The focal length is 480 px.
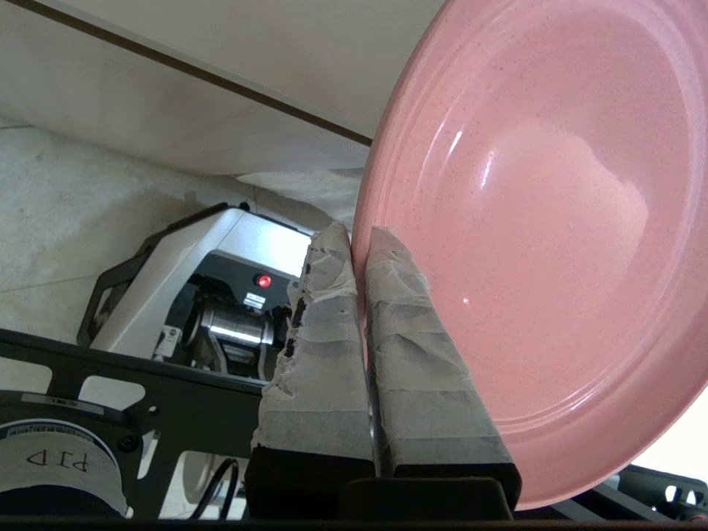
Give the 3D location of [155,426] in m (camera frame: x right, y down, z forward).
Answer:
(-0.113, 0.092, 0.264)

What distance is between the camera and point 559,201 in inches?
7.38

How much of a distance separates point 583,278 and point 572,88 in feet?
0.245

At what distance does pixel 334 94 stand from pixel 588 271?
0.161m

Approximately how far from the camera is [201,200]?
3.539 feet

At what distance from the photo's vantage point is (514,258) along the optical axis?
186 millimetres

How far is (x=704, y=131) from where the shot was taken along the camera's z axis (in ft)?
0.648

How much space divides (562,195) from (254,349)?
2.762 ft

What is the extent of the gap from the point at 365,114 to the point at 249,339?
2.443ft

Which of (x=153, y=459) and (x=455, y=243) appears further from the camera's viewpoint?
(x=153, y=459)

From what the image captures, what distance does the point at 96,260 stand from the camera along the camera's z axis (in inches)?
39.02

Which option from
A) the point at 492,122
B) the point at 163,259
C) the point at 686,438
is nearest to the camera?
the point at 492,122

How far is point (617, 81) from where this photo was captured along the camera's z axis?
0.587 ft

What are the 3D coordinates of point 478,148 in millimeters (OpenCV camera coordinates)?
(41, -39, 166)

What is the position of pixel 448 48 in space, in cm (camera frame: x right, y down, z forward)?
(2.6, -6.1, 13.7)

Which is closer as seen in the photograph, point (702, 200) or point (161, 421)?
point (702, 200)

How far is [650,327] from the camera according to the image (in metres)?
0.215

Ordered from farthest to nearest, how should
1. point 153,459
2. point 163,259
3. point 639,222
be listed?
point 163,259 → point 153,459 → point 639,222

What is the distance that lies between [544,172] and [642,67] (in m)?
0.050

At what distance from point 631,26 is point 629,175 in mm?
55

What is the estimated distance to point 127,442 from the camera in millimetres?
248

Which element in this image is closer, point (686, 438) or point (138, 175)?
point (138, 175)

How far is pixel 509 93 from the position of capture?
0.162 metres
